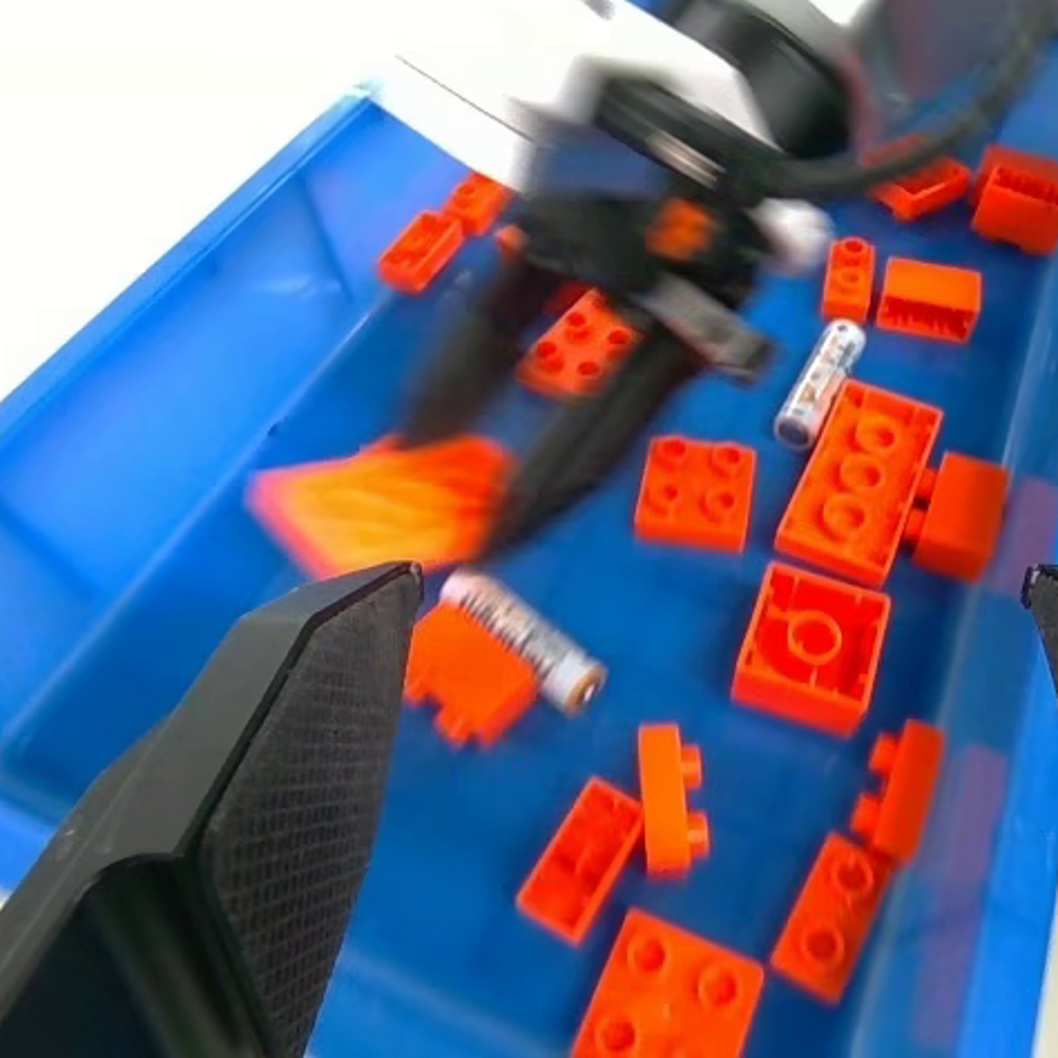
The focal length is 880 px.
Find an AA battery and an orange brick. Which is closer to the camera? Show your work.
AA battery: pixel (572, 677), depth ≈ 20.4 cm
Orange brick: pixel (677, 996), depth ≈ 16.7 cm
Compare the depths: 16.7 < 20.4
Closer: orange brick
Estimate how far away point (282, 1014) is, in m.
0.065
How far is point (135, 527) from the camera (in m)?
0.220
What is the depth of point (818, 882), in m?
0.180
